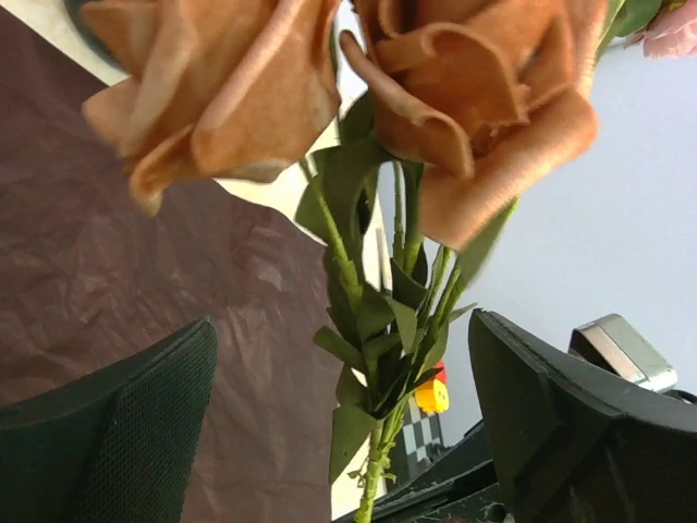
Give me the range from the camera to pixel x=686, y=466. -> 0.055 metres
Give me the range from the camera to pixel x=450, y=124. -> 0.076 metres
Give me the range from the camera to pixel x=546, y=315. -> 0.773 metres
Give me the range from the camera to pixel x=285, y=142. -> 0.078 metres
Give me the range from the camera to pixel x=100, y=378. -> 0.093 metres
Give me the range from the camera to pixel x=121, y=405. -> 0.083 metres
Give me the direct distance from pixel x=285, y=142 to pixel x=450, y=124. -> 0.027 metres
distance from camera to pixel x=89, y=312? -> 0.311 metres
